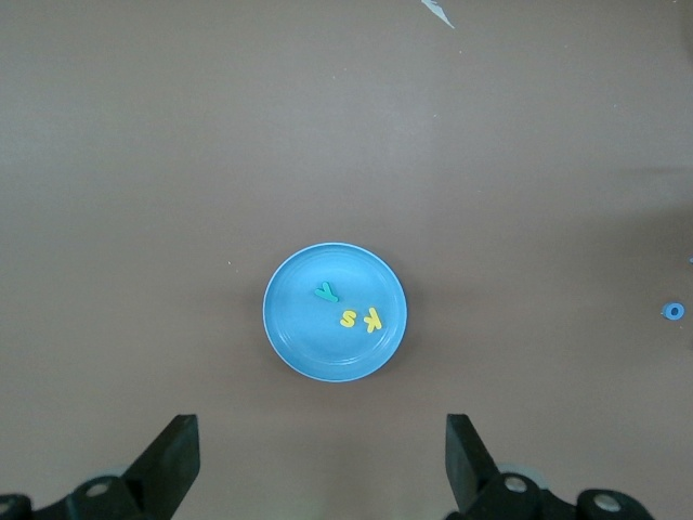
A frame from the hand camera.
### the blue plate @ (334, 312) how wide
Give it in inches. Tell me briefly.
To fit around the blue plate @ (334, 312), the fingers should spread 7.8 in.

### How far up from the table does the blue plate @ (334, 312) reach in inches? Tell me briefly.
The blue plate @ (334, 312) stands 0.7 in high.

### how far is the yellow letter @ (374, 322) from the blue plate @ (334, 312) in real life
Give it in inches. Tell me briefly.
distance from the blue plate @ (334, 312) to the yellow letter @ (374, 322) is roughly 2.3 in

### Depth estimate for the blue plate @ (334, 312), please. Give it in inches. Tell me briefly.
The blue plate @ (334, 312) appears at a camera distance of 23.5 in.

